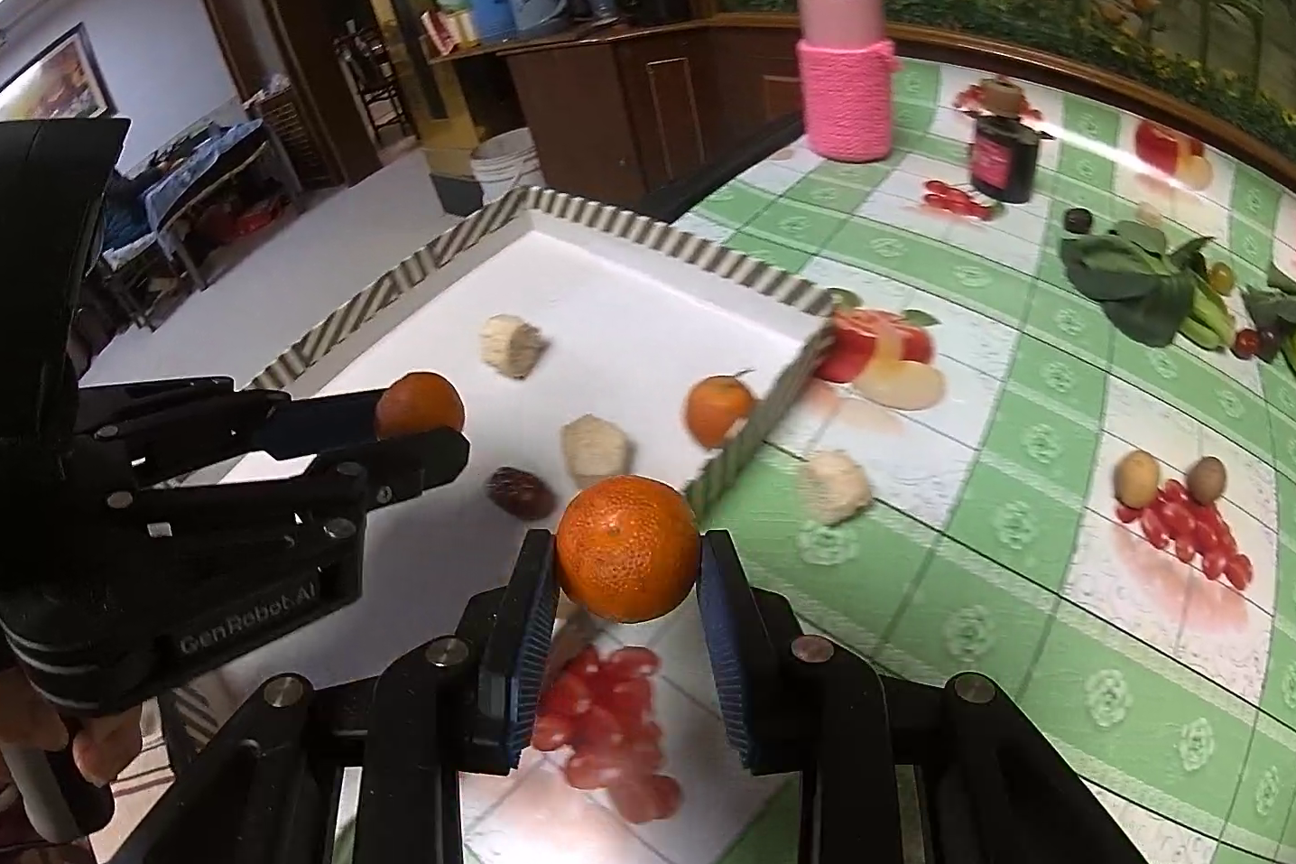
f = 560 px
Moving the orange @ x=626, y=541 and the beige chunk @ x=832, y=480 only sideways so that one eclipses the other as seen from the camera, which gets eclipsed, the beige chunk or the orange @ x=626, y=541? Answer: the beige chunk
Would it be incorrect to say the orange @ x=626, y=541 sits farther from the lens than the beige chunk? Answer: yes
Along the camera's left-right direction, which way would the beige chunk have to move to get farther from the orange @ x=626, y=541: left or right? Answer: right
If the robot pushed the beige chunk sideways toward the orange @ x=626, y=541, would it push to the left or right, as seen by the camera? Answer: left
